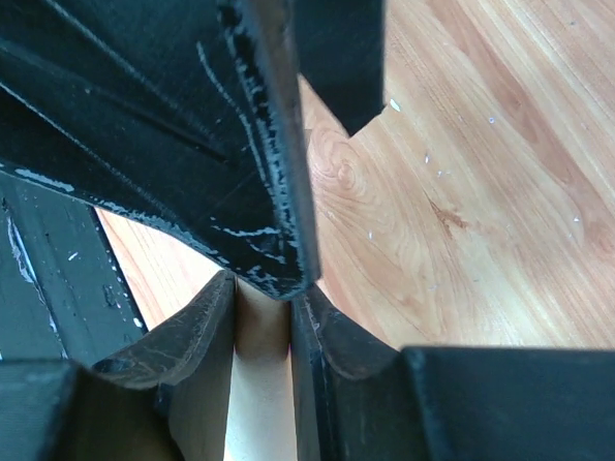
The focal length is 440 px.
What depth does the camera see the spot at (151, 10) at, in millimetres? That's 53 millimetres.
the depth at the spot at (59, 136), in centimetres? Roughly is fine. 7 centimetres or so.
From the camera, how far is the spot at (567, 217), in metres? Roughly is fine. The camera is 0.25 metres from the spot at (567, 217).
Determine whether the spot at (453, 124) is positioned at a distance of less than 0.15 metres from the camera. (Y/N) N.
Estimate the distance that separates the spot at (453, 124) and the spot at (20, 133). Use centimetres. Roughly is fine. That's roughly 24 centimetres.
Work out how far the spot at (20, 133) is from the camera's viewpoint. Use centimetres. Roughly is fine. Looks like 7 centimetres.
